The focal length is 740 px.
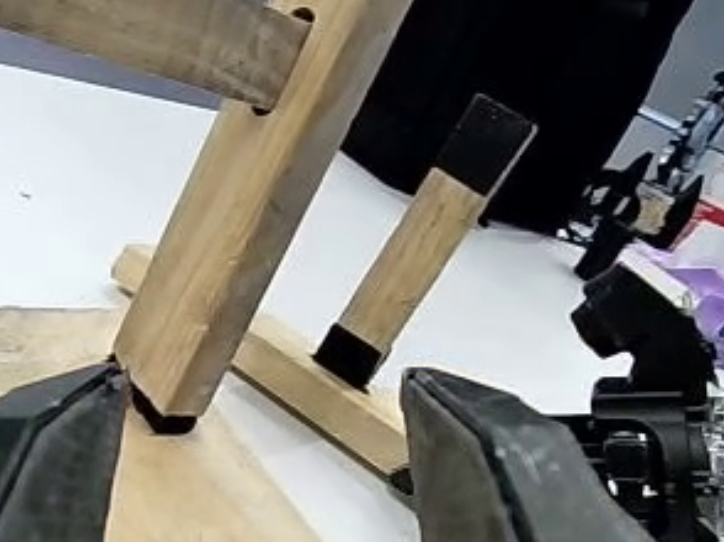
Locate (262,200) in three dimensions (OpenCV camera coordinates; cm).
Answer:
(-2.8, -1.9, 20.7)

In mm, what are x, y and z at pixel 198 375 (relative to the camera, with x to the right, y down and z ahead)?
(-49, 31, 216)

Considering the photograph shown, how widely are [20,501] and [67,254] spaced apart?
306mm

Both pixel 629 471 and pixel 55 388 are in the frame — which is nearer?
pixel 55 388

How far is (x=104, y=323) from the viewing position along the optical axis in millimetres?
254

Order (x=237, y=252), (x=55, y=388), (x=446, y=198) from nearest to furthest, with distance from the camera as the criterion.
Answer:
(x=55, y=388) → (x=237, y=252) → (x=446, y=198)

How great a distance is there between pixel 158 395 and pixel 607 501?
171 mm

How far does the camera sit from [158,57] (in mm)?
181

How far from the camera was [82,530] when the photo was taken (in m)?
0.077

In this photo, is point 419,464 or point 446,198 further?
point 446,198

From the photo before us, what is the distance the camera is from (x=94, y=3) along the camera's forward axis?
166 mm

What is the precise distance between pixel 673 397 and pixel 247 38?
0.616ft

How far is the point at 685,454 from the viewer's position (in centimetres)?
25.8

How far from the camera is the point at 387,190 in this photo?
2.546 feet

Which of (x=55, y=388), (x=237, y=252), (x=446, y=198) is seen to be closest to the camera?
(x=55, y=388)

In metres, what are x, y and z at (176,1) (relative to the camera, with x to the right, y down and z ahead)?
(-0.044, -0.062, 0.178)

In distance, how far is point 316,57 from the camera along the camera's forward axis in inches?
8.04

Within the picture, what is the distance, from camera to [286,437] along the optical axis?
0.993 feet

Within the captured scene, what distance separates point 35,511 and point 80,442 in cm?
1.3

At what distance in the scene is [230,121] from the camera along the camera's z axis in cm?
21.7

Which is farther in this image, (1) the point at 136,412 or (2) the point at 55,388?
(1) the point at 136,412

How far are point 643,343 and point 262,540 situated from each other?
0.503 feet
